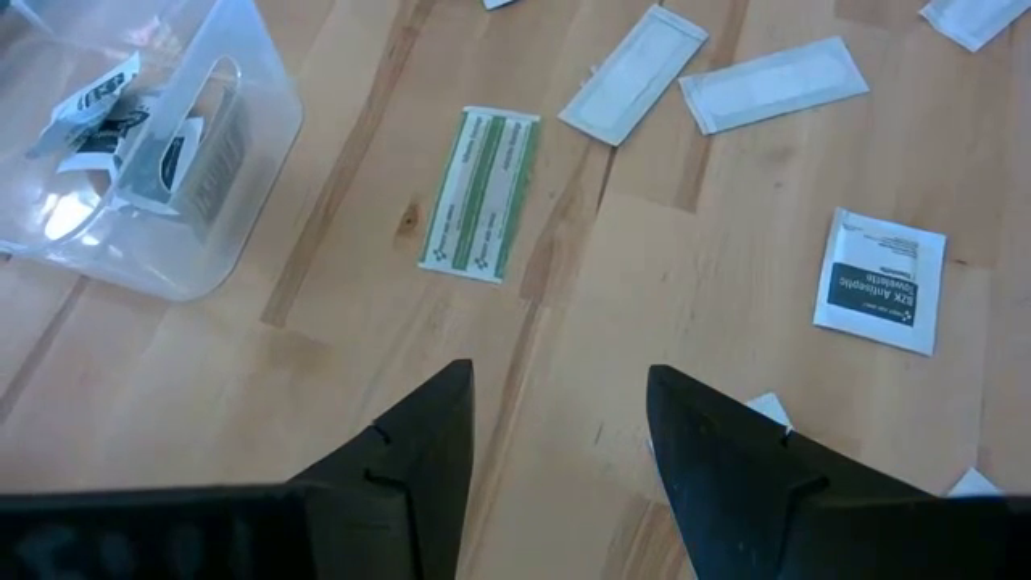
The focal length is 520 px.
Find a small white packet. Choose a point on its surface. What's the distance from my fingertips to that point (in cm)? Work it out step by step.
Where the fingertips would meet: at (568, 385), depth ≈ 11.0 cm
Small white packet: at (803, 78), depth ≈ 26.3 cm
Ahead = object depth − fingertip depth = 26.3 − 11.0 = 15.3 cm
Right of the fingertips ≈ 13.4 cm
Down from the fingertips ≈ -12.9 cm
Straight-line distance = √(ahead² + right² + down²) = √(15.3² + 13.4² + (-12.9)²) = 24.1 cm
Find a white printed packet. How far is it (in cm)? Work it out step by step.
Pixel: (886, 256)
Edge pixels: (824, 266), (938, 295)
Apparent span = √((938 − 824)² + (295 − 266)²) = 118 px
Physical span ≈ 4.9 cm
Distance = focal length × physical span / apparent span = 520 × 4.9 / 118 = 21.6 cm
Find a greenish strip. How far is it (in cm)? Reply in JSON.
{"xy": [480, 179], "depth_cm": 25.2}
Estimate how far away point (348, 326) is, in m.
0.233
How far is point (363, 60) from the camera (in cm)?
27.7
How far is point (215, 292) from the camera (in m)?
0.241
